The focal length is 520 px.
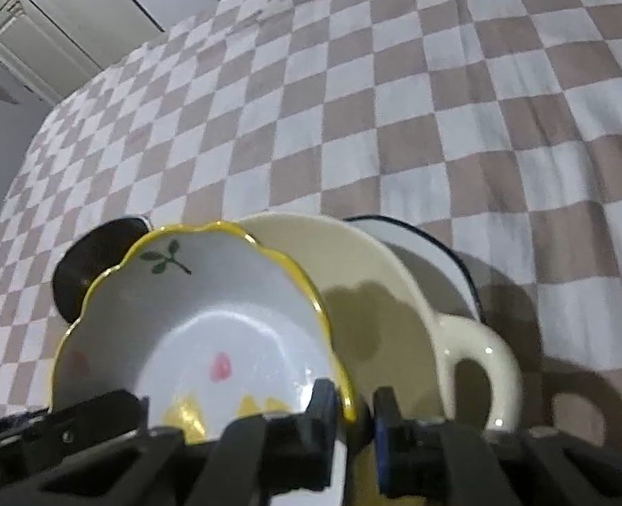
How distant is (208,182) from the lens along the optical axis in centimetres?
37.4

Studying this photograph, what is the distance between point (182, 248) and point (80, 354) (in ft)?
0.20

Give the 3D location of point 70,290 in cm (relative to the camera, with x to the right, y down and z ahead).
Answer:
(-17.5, 2.5, 34.9)

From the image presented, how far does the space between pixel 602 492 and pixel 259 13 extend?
512 millimetres

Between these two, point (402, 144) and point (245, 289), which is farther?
point (402, 144)

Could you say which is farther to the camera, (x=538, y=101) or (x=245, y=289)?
(x=538, y=101)

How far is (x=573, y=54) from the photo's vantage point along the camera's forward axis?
0.26m

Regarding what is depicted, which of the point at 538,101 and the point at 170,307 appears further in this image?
the point at 538,101

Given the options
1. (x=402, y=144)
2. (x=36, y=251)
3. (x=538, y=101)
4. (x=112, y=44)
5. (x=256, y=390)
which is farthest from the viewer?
(x=112, y=44)

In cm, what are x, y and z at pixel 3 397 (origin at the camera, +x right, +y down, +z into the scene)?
(-27.9, 12.5, 39.5)

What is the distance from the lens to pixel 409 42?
33.8 cm

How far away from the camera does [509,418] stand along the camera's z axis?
12.3 centimetres

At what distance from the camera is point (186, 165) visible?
404mm

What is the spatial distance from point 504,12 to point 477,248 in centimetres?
18.5

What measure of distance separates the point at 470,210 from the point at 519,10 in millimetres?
164

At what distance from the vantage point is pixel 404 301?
0.498 feet

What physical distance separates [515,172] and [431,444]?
189 mm

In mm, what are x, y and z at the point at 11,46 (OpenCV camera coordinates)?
(-1637, -1119, 2311)

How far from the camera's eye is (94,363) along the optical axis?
0.19 m

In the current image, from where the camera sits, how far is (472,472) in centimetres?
7.1

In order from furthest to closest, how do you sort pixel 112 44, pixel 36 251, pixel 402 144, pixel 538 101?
pixel 112 44
pixel 36 251
pixel 402 144
pixel 538 101

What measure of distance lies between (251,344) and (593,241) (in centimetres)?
15.0

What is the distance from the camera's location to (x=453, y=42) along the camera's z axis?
0.32 meters
